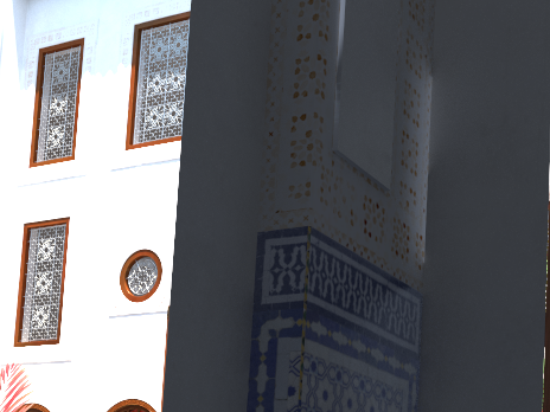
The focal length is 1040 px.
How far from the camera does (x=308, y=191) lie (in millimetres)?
1232

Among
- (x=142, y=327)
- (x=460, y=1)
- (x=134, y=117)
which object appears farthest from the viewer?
(x=134, y=117)

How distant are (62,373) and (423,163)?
21.8 feet

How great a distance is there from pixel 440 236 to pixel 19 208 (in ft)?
24.2

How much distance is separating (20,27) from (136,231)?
2.21m

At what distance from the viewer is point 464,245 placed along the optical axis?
4.74ft

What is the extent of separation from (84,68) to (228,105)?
7.50 m

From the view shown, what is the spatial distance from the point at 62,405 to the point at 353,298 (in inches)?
265

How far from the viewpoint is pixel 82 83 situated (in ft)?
28.0

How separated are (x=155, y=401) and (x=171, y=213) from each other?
1349mm

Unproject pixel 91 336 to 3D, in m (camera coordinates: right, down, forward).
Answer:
(-1.33, 0.95, 7.72)

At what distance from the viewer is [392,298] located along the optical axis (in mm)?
1375

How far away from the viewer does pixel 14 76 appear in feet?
29.1

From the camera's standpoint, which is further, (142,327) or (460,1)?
(142,327)

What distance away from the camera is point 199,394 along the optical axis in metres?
1.12

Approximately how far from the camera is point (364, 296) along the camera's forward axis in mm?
1308

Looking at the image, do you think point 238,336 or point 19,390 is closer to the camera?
point 238,336

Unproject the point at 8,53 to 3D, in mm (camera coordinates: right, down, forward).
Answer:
(-2043, -1120, 8863)

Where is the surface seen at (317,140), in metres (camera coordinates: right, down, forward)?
(0.05, -0.07, 1.26)

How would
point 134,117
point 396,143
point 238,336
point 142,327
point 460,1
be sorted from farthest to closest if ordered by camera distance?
point 134,117 → point 142,327 → point 460,1 → point 396,143 → point 238,336

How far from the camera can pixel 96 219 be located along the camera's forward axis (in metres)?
8.04

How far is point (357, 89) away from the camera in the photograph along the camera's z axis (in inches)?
52.9

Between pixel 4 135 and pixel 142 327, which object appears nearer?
pixel 142 327
